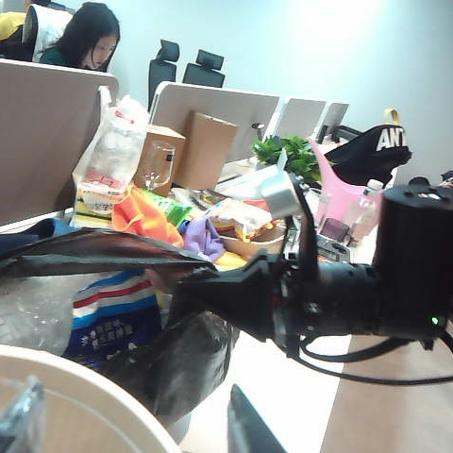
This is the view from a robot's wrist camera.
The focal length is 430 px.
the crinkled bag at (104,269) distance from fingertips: 12.4 inches
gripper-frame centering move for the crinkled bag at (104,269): left 2.4 inches, down 5.9 inches
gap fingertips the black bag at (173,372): 13.0 inches
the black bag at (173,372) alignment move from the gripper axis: right 0.2 inches, down 9.4 inches
